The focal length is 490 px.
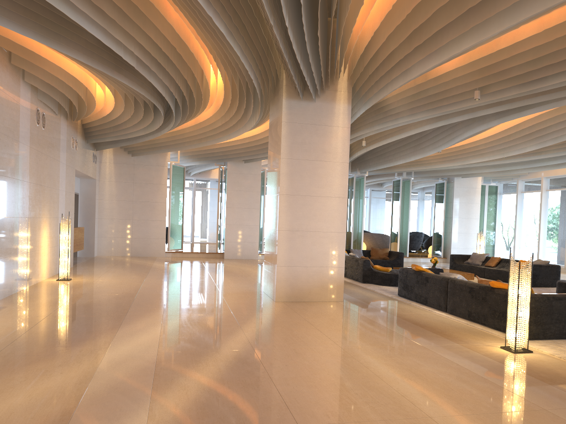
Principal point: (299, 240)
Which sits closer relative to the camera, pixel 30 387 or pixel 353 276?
pixel 30 387

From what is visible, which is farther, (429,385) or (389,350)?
(389,350)

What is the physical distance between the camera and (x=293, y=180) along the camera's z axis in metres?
8.53

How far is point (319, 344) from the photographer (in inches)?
222

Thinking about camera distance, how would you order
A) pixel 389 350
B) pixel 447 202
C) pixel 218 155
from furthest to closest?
pixel 447 202, pixel 218 155, pixel 389 350

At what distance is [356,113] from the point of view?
31.7ft

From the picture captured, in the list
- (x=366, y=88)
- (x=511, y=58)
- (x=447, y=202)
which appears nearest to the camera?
(x=511, y=58)

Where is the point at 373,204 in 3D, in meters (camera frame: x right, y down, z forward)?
(4.10, -2.00, 27.37)

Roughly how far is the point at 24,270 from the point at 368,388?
24.2ft

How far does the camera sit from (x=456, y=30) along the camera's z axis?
5.60 metres

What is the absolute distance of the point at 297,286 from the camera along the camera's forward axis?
8626 mm

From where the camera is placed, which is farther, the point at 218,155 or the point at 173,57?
the point at 218,155

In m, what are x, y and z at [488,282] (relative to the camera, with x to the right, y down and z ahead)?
(2.66, 0.59, 6.90)

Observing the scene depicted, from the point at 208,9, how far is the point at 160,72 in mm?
2919

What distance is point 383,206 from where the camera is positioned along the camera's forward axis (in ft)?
90.3

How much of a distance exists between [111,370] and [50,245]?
740cm

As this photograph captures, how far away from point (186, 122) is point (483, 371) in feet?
32.5

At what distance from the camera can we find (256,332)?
6.14 meters

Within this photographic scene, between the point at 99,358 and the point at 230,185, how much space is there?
13420 millimetres

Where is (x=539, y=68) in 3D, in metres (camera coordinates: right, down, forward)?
(3.41, -2.45, 6.97)

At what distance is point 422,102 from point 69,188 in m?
8.83

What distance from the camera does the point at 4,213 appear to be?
25.6 ft

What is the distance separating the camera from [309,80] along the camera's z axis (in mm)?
7524
